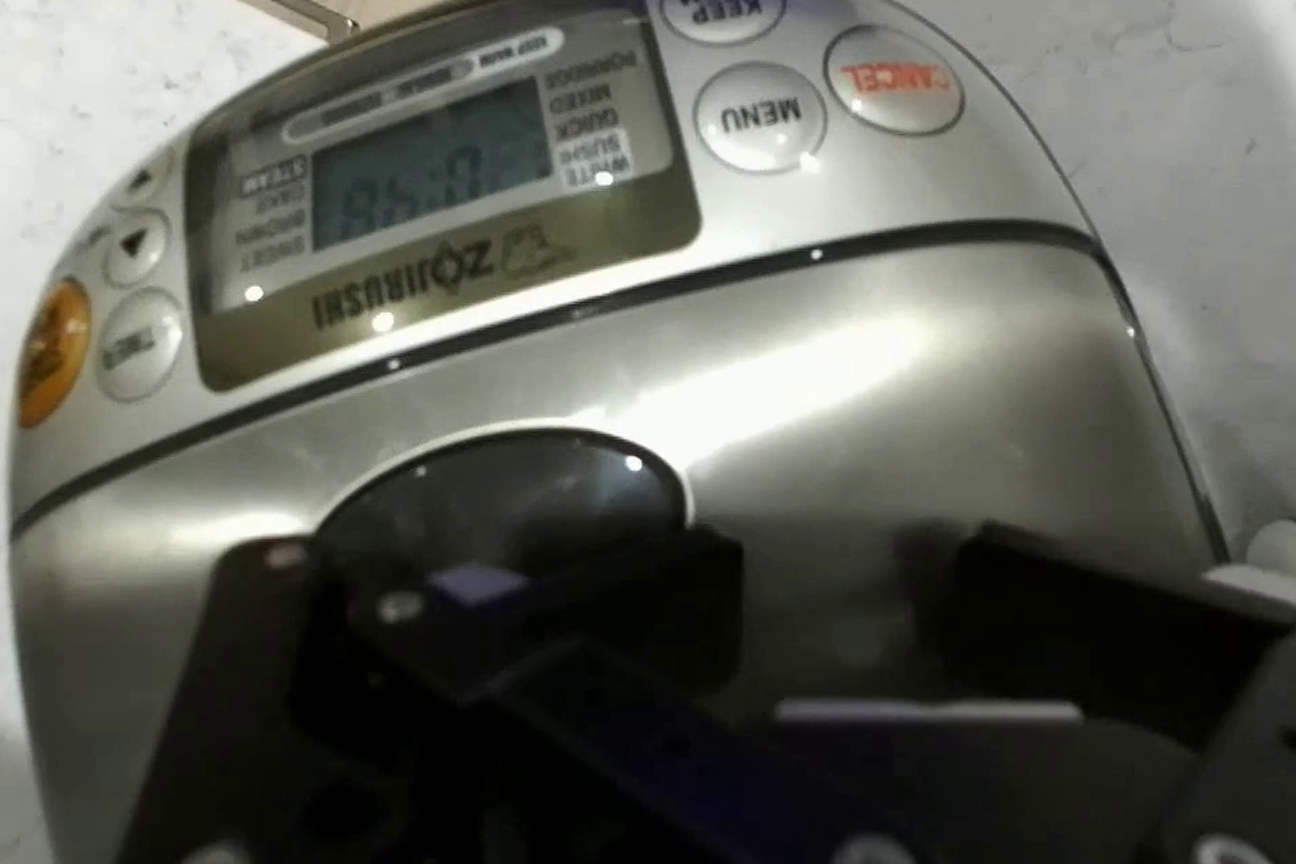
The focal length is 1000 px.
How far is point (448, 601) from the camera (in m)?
0.12
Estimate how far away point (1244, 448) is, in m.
0.33
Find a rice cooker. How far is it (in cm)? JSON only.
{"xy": [625, 261], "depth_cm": 14.8}
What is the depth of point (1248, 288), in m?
0.32
